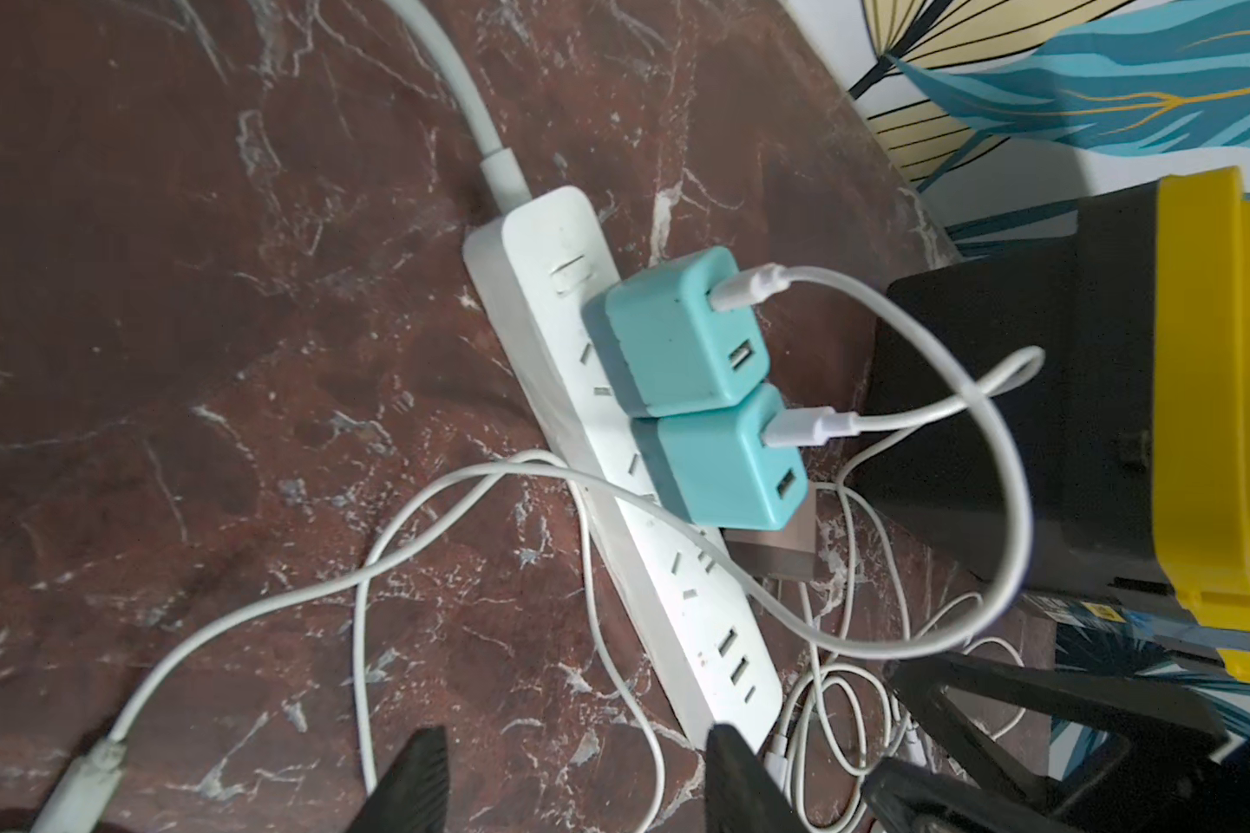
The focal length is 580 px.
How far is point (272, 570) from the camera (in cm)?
15.7
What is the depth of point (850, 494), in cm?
33.9
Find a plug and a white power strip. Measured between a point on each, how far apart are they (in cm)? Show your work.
Plug: at (733, 480), depth: about 18.1 cm
White power strip: at (542, 263), depth: about 18.4 cm
Gap in the image plane: about 8.7 cm
Depth gap = 18.4 - 18.1 = 0.3 cm
Straight-line distance = sqrt(gap in the image plane^2 + depth gap^2) = sqrt(8.7^2 + 0.3^2) = 8.7 cm
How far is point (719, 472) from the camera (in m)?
0.184
